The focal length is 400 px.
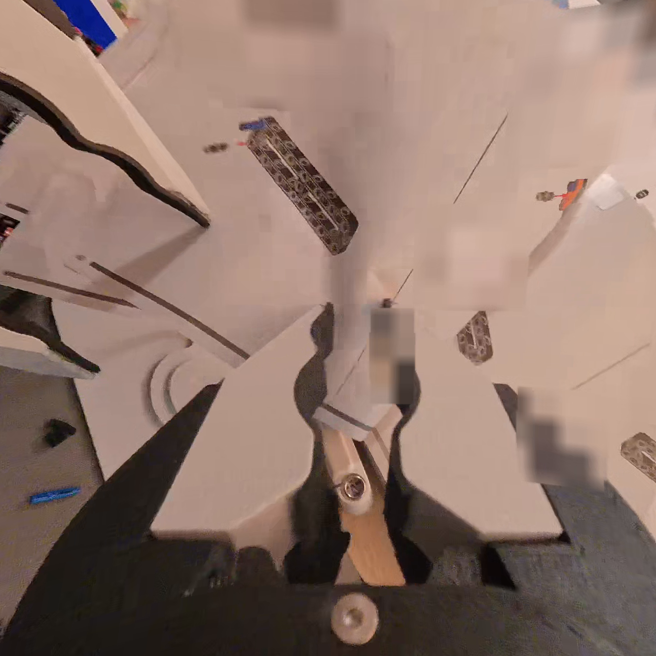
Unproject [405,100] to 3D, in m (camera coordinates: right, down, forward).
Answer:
(0.037, -0.104, 0.185)

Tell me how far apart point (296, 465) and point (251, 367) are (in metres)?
0.03

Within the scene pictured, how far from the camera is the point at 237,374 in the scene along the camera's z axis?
0.322 ft

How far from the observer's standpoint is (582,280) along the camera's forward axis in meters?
0.20

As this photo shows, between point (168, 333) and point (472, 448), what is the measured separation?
319mm

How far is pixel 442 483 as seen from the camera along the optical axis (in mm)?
68

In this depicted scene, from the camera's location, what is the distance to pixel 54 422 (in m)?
0.26

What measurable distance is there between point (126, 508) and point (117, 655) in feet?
0.08

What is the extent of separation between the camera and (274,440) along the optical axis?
79mm

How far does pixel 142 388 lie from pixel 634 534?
1.037ft

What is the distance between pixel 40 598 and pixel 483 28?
255 mm

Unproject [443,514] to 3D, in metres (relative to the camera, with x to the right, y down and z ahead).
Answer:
(0.020, 0.031, 0.064)

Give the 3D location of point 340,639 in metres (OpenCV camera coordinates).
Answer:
(0.002, 0.038, 0.046)

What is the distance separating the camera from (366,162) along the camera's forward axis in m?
0.17

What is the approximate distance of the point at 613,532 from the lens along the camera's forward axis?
5.8 centimetres

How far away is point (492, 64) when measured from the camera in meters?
0.19

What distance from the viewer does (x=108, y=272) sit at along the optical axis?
0.553 feet
